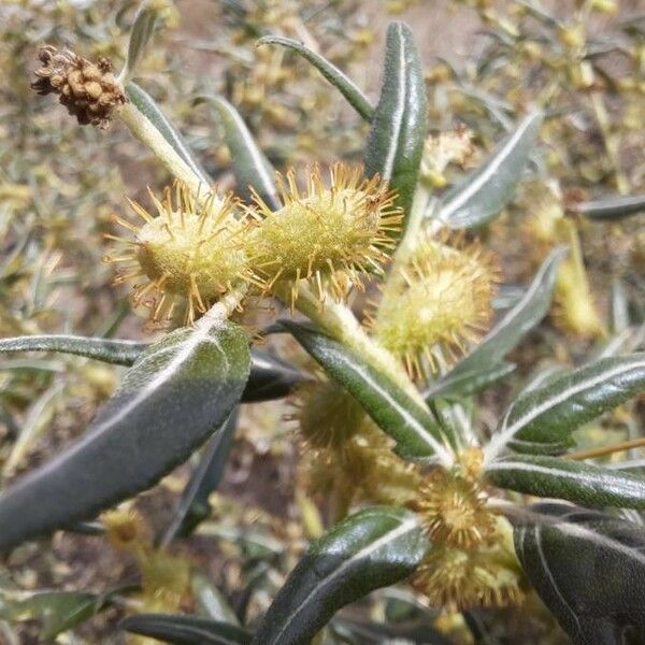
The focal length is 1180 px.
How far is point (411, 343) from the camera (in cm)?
10.1
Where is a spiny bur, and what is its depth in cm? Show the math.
Position in the image: (325, 231)
Opposite edges: (254, 260), (393, 200)
Size in pixels = sqrt((393 - 254)**2 + (260 - 200)**2) = 151 px
True size ~ 1.1 cm
Distance from the camera = focal length * true size / size in pixels = 1180 * 1.1 / 151 = 8.6 cm
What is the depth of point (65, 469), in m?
0.066
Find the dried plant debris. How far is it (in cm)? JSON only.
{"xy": [80, 85], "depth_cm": 8.0}
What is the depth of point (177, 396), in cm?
7.3
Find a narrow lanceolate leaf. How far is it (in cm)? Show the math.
Position in the image: (400, 117)
Opposite edges: (402, 23), (404, 212)
Size in pixels = sqrt((404 - 402)**2 + (212 - 23)**2) = 189 px
True size ~ 1.6 cm
Distance from the camera = focal length * true size / size in pixels = 1180 * 1.6 / 189 = 10.0 cm
